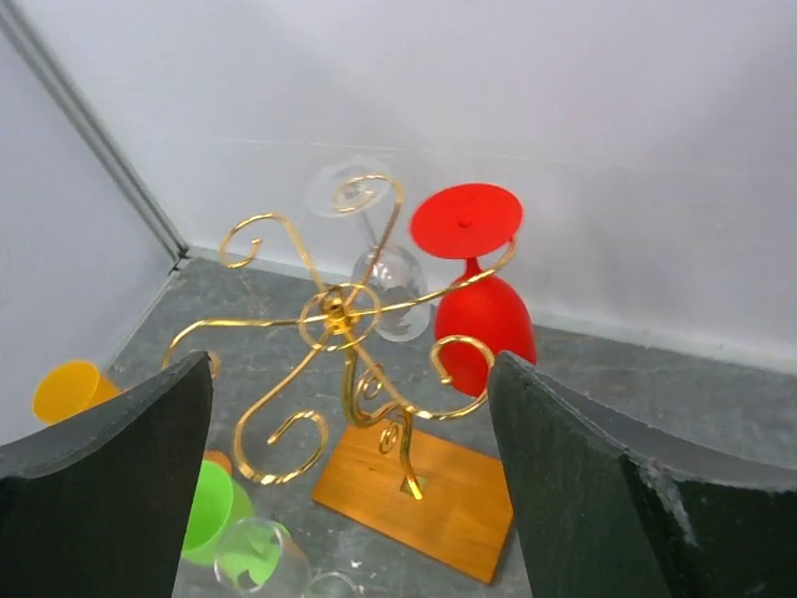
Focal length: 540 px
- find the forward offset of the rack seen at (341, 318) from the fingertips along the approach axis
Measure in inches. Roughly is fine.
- ~6 in
